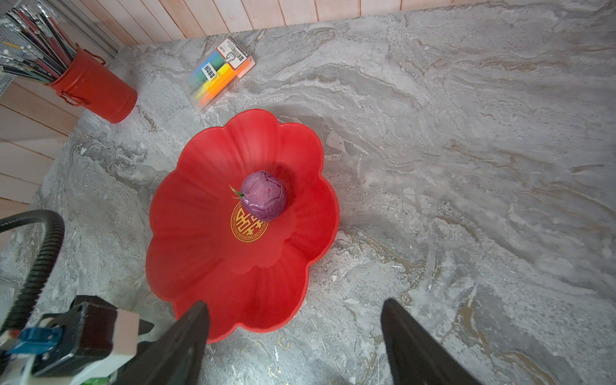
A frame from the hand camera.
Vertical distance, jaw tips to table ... 160 millimeters.
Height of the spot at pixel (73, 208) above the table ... 0 millimeters.
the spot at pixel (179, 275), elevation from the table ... 39 millimeters.
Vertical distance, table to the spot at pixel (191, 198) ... 30 millimeters.
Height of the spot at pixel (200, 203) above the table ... 20 millimeters.
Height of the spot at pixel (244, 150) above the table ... 21 millimeters.
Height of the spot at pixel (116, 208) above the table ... 0 millimeters.
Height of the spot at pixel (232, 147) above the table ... 29 millimeters.
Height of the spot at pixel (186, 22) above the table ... 22 millimeters.
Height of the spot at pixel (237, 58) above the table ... 17 millimeters.
